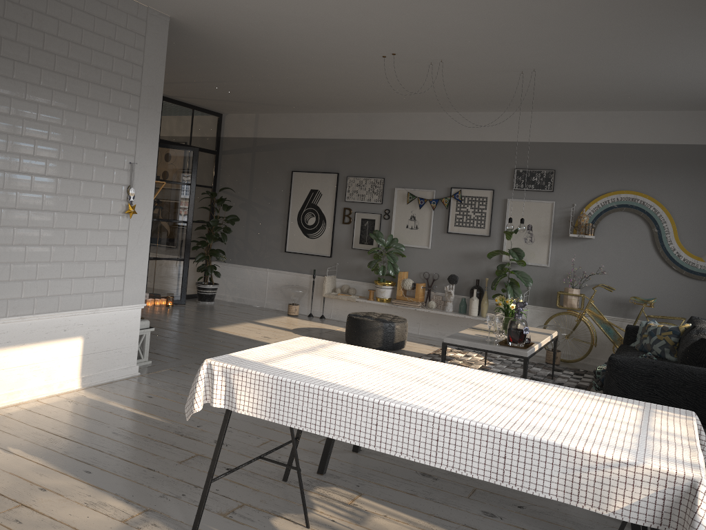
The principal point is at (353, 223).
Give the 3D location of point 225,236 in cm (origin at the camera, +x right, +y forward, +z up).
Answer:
(-193, 923, -20)

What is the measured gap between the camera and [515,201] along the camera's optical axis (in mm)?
7677

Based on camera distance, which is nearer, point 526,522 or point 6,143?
point 526,522

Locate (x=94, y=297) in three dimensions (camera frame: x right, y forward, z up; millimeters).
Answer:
(-1966, 4631, -560)

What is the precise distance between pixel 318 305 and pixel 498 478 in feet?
23.1

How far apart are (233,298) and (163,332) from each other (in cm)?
284

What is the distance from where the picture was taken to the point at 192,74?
7.24 metres

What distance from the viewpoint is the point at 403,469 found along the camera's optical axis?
11.8ft

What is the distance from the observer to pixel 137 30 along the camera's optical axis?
4.80 meters

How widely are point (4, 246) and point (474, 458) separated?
11.1 ft

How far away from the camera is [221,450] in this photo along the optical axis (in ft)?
11.9

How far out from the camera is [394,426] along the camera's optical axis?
2.19 meters

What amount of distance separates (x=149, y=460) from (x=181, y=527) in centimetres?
77

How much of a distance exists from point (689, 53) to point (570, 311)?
3294 mm

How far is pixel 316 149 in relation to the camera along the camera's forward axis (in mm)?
9097

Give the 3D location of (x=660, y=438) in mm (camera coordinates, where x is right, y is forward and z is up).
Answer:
(1047, 2074, -731)

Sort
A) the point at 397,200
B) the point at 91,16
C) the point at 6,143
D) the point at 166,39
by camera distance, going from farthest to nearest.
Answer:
1. the point at 397,200
2. the point at 166,39
3. the point at 91,16
4. the point at 6,143

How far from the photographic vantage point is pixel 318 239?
8990 millimetres

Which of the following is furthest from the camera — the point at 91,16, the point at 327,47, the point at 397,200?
the point at 397,200

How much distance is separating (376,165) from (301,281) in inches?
81.7

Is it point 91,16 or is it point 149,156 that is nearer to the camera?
point 91,16

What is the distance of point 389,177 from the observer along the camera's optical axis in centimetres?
852

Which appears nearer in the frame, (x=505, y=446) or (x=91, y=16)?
(x=505, y=446)
